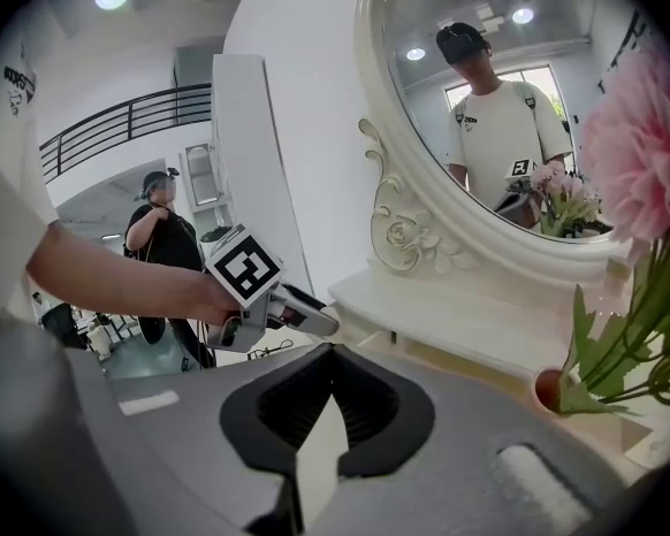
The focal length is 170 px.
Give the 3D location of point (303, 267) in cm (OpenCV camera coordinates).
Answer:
(-16.1, -0.3, 87.4)

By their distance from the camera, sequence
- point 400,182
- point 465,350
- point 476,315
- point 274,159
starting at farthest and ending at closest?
point 274,159 → point 400,182 → point 476,315 → point 465,350

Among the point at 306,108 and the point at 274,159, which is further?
the point at 274,159

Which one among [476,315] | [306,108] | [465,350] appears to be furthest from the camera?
[306,108]

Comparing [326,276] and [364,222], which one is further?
[326,276]

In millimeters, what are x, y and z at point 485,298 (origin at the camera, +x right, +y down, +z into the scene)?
(232, 49, 220)

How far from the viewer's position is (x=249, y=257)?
17.2 centimetres

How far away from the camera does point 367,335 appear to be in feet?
1.102

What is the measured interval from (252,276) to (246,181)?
660 mm

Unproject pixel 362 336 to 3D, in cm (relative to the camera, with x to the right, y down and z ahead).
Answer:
(5.5, 13.9, 33.9)

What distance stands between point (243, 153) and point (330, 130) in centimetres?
44.7

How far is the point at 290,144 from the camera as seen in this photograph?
0.590 meters

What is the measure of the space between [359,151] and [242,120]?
24.62 inches

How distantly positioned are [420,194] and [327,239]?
409 mm

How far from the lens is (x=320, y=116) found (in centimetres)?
39.6

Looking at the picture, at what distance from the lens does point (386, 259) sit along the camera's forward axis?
365 millimetres

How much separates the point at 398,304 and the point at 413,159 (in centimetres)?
22.9

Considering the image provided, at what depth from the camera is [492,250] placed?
18.4 centimetres

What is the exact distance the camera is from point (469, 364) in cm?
21.7

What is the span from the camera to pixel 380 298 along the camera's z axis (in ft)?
0.988

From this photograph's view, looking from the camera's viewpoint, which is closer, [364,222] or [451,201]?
[451,201]

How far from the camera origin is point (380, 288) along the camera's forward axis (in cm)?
33.2

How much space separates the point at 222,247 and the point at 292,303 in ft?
0.356
